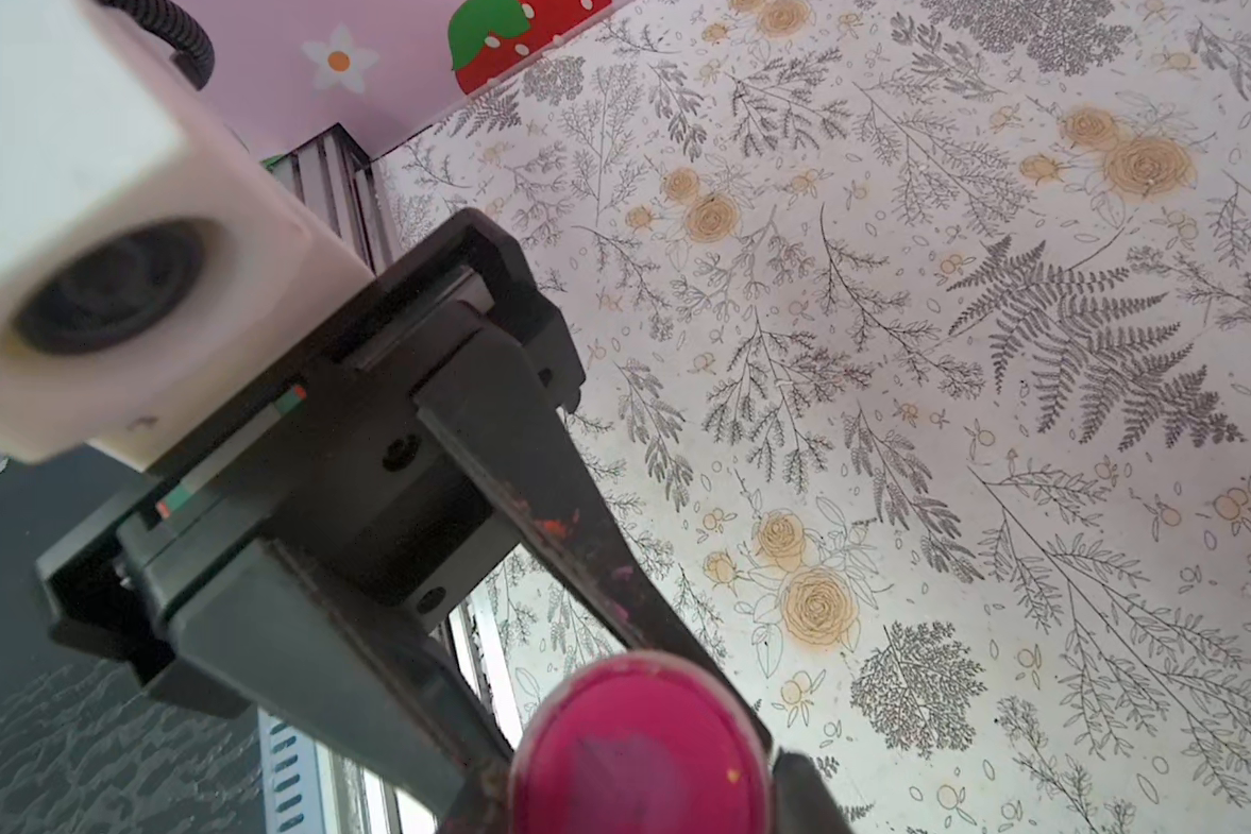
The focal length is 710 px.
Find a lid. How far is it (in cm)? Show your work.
Location: (638, 796)
Opposite edges: (511, 813), (770, 813)
Span in pixels = 770 - 511 = 259 px
Real span: about 3.1 cm
Depth = focal length * real span / span in pixels = 710 * 3.1 / 259 = 8.5 cm
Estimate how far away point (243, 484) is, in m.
0.117
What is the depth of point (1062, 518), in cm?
36.7
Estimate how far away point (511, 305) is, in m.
0.148
